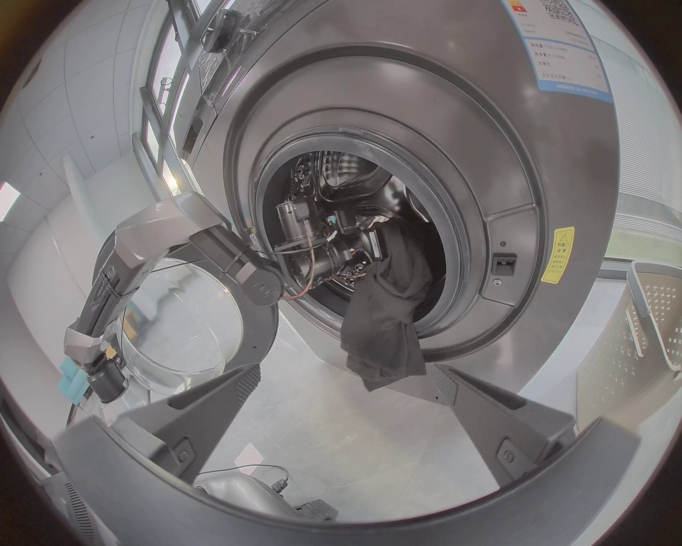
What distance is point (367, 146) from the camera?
0.132 m

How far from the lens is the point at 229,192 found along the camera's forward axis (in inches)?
10.78

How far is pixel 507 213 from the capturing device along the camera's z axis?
11.0cm

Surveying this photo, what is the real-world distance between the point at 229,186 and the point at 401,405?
650 mm

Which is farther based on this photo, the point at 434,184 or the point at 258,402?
the point at 258,402

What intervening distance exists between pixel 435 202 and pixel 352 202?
0.396m

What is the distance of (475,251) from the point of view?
143mm

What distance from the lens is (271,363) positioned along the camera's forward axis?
0.726 meters

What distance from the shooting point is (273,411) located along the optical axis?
1.761 feet

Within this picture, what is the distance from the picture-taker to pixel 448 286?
0.589 feet

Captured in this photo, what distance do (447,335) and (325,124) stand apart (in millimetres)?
287

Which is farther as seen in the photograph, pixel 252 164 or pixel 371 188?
pixel 371 188

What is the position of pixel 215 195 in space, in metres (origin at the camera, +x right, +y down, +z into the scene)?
(-0.248, -0.150, 0.303)

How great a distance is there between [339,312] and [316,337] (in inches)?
6.80

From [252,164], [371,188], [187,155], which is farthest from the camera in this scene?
[371,188]

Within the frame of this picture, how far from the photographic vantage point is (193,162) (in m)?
0.270

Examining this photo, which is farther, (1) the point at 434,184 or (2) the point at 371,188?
(2) the point at 371,188

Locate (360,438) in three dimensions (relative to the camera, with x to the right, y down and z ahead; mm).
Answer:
(49, 453, 398)

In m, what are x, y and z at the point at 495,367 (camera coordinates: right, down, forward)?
(0.225, 0.139, 0.204)

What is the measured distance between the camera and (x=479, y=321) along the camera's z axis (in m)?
0.184

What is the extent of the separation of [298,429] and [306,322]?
14.63 inches

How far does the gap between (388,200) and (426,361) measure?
14.52 inches

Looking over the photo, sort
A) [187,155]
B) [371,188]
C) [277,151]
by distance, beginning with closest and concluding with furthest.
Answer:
[277,151]
[187,155]
[371,188]
